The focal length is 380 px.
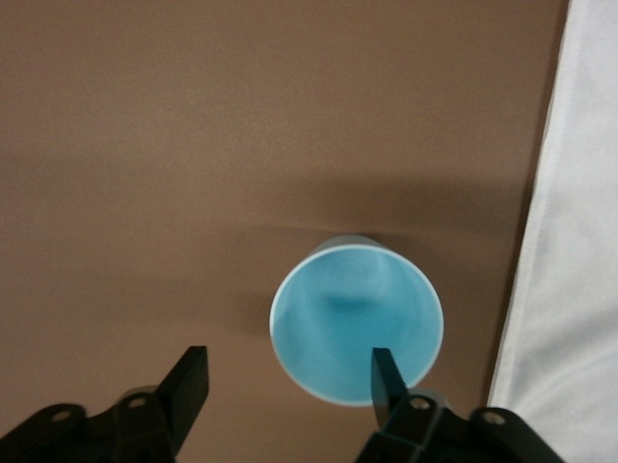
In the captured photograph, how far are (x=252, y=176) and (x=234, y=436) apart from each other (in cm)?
18.8

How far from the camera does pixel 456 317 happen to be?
0.247 meters

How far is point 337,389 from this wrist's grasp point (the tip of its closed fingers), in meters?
0.029

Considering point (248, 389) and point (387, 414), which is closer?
point (387, 414)

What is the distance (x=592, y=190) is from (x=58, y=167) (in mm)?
338

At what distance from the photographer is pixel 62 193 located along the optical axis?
24.4 centimetres

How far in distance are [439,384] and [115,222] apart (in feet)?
0.803

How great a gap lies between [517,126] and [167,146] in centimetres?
21.6

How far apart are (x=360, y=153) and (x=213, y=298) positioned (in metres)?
0.136

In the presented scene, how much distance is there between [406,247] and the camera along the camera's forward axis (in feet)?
0.790

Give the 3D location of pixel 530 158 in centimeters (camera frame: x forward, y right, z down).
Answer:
(22.7, 13.4, -4.7)

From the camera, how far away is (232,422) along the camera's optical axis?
26.8 cm

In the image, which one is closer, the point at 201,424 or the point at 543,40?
the point at 543,40

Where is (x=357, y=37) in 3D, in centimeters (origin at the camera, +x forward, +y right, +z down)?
(21.9, 2.7, -11.7)

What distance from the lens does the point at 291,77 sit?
225mm

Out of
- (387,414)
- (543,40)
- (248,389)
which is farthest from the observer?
(248,389)

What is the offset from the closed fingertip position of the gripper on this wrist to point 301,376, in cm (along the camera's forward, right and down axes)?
(0.8, 0.6, 0.3)

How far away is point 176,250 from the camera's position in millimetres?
248

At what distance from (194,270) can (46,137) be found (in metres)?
0.127

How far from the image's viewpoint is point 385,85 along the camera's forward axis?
224 millimetres

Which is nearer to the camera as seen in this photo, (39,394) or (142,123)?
(142,123)

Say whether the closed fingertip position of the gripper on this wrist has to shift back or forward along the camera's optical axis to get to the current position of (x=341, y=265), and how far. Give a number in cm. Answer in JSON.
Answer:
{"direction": "forward", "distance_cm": 8.0}

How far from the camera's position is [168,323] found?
0.257 metres

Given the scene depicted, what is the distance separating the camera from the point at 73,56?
22.9cm

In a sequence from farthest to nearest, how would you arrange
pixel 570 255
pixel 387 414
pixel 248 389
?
pixel 248 389 → pixel 570 255 → pixel 387 414

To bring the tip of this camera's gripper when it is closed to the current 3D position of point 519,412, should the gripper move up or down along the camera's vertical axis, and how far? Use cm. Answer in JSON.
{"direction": "down", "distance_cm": 6.0}

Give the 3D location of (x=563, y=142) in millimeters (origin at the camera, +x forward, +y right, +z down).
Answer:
(224, 152, -57)
